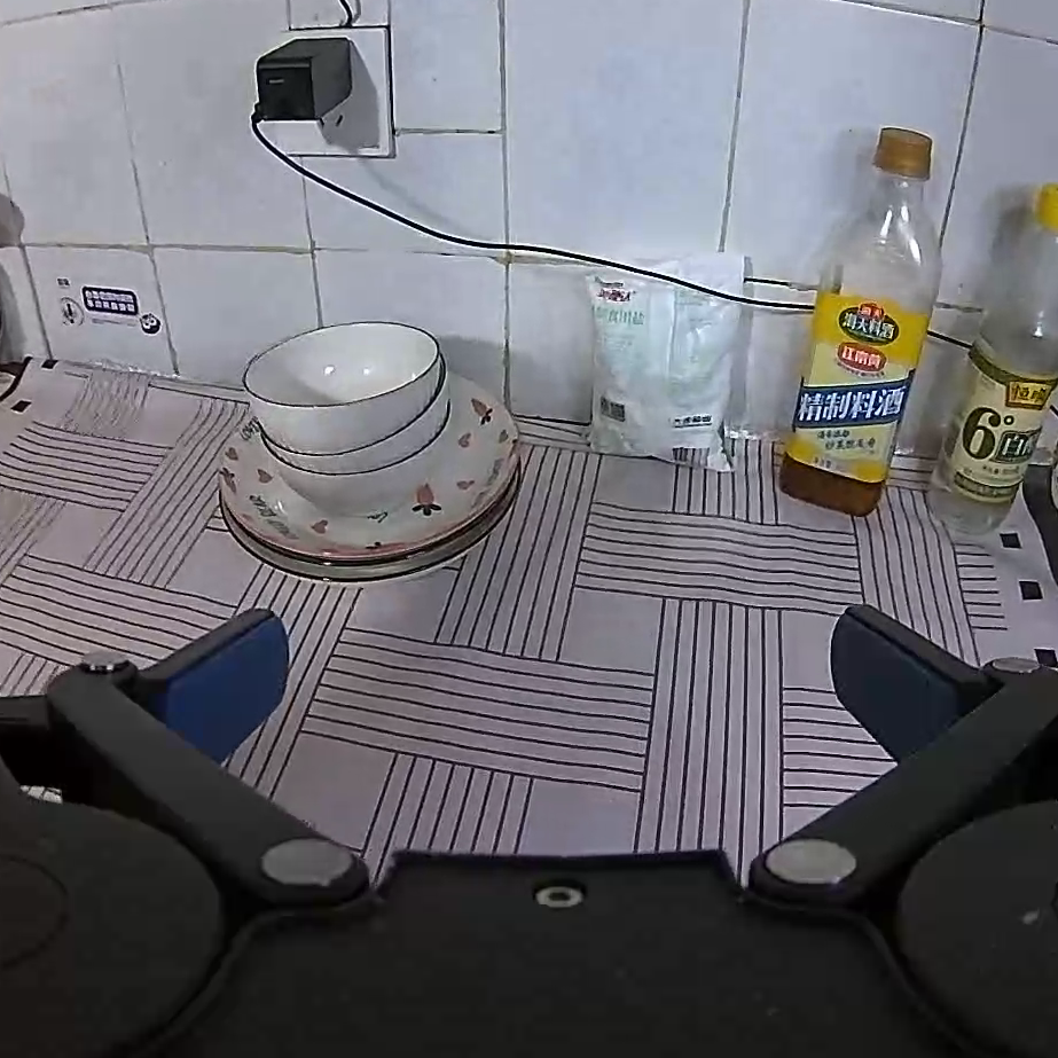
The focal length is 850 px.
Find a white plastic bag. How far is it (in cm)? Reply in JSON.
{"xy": [661, 341], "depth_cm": 56.3}
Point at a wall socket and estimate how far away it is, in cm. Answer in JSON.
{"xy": [355, 128], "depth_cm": 55.1}
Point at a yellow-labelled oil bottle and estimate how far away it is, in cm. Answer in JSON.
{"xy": [878, 289], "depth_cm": 48.6}
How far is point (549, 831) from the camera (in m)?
0.378
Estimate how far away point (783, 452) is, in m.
0.629
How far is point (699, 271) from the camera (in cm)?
55.5
